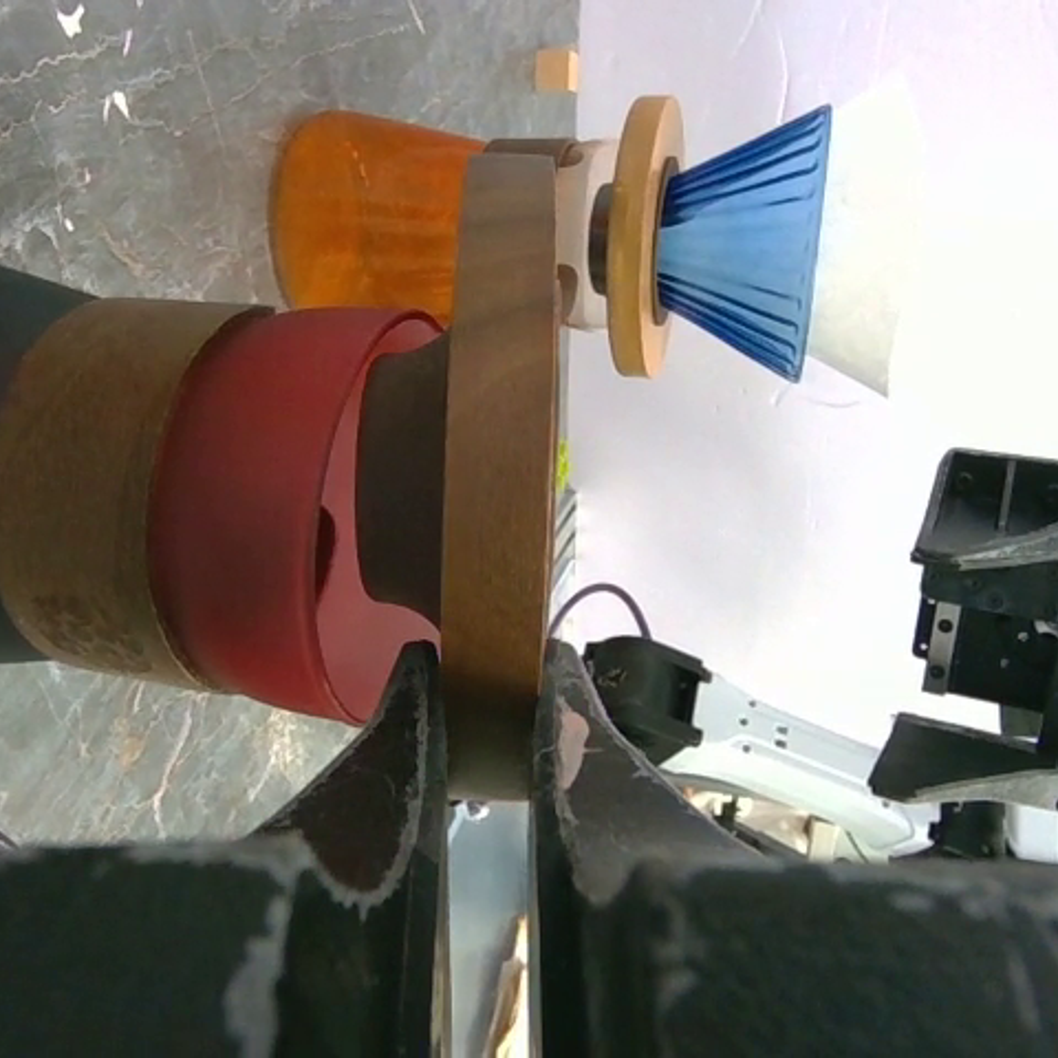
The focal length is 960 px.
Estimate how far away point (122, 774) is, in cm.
30.9
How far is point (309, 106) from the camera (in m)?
0.372
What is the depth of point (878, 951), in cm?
3.1
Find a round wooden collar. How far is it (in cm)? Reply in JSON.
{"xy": [89, 397], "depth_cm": 14.6}
